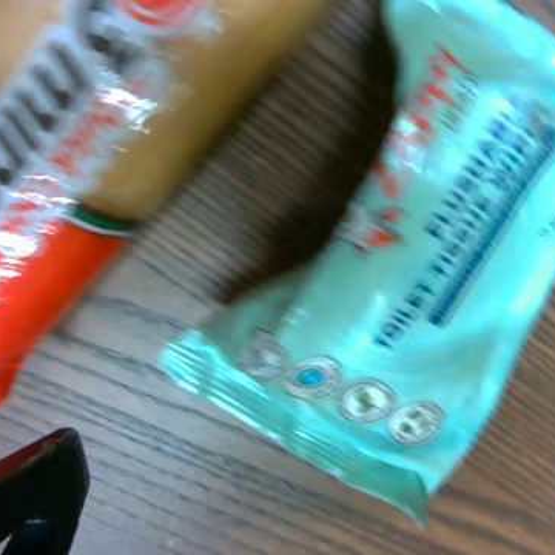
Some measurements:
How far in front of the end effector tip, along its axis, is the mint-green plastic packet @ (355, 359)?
19 millimeters.

